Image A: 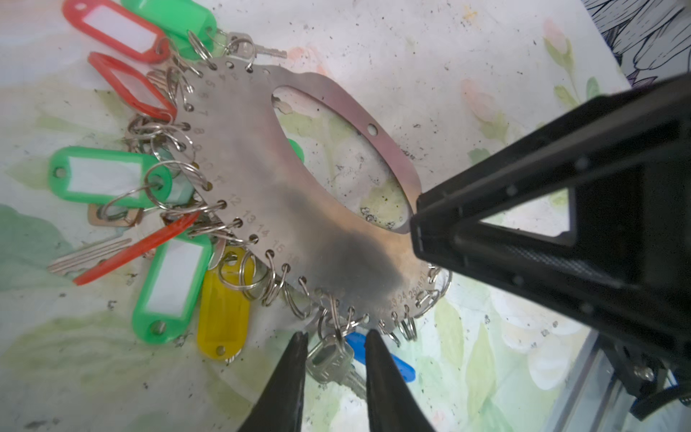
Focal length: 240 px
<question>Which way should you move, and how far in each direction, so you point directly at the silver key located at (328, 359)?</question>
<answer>3 mm to the left, 29 mm down.</answer>
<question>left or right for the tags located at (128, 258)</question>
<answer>Left.</answer>
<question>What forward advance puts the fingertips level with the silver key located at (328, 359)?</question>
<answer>15 mm.</answer>
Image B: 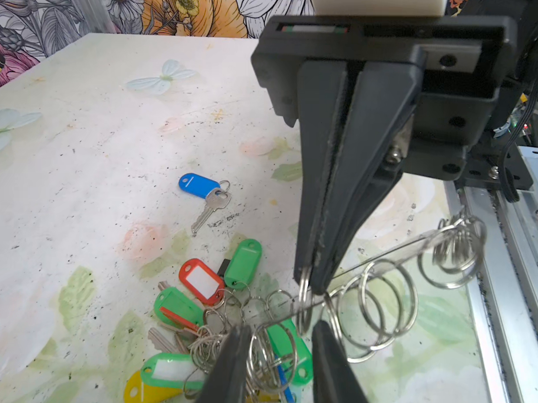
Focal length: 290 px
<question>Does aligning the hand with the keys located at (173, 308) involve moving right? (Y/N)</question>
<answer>N.</answer>
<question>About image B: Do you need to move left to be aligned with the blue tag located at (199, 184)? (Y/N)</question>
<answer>Y.</answer>
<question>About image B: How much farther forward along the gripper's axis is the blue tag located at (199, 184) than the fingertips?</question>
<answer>219 mm.</answer>
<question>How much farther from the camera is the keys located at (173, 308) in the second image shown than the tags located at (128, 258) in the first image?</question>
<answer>111 mm.</answer>
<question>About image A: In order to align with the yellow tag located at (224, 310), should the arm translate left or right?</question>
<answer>Left.</answer>
